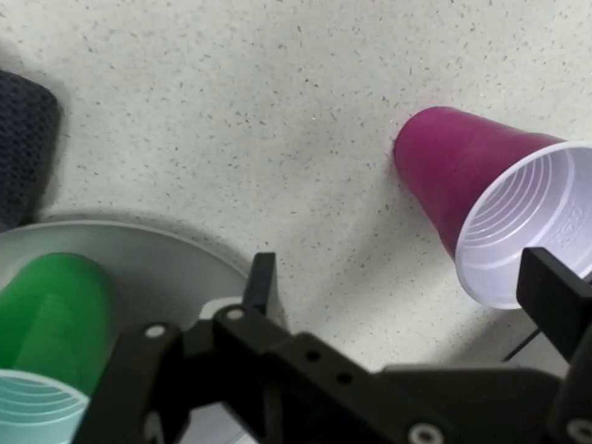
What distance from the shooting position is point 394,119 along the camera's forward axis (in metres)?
0.29

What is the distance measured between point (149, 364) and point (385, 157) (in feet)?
0.79

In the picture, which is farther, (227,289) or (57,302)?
(227,289)

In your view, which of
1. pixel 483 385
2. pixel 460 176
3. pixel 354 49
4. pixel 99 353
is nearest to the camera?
pixel 483 385

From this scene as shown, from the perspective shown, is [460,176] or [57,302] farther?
[57,302]

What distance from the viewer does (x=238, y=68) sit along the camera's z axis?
0.26 metres

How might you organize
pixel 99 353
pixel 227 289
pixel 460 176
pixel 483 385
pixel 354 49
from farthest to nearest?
pixel 227 289
pixel 354 49
pixel 99 353
pixel 460 176
pixel 483 385

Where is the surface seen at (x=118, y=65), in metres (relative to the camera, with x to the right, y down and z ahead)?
(-0.095, -0.084, 0.245)

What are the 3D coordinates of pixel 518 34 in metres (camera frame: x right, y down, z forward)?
(0.143, -0.120, 0.283)

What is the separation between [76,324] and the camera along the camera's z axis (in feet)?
0.79

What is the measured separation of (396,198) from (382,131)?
5.5 centimetres

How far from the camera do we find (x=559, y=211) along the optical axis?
24.6cm

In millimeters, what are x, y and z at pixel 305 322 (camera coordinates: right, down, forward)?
(8, 81, 367)

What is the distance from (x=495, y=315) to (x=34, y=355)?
1.203ft

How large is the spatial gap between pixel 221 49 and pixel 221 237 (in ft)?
0.40

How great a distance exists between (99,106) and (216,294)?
0.15 metres

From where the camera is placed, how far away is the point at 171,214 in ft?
0.97

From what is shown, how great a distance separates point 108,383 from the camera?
9.0 centimetres

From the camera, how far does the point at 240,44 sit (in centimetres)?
25.2

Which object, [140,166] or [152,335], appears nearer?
[152,335]

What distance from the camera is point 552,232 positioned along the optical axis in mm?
248

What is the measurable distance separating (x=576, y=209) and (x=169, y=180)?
23.5 cm

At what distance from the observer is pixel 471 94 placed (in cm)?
29.6
